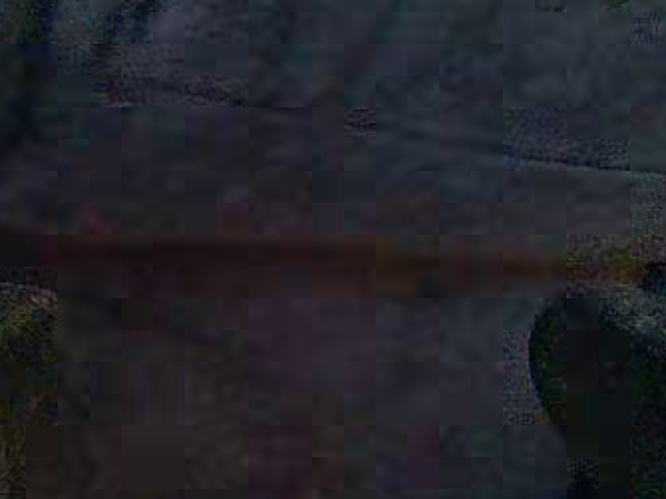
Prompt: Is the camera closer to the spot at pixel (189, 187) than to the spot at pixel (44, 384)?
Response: No

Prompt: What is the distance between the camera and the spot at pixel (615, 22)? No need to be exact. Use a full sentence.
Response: From where the picture was taken, the spot at pixel (615, 22) is about 15 centimetres away.

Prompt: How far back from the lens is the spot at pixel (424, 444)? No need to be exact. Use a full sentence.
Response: The scene depth at the spot at pixel (424, 444) is 28 centimetres.

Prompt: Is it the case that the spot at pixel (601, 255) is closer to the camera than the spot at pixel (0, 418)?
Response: No

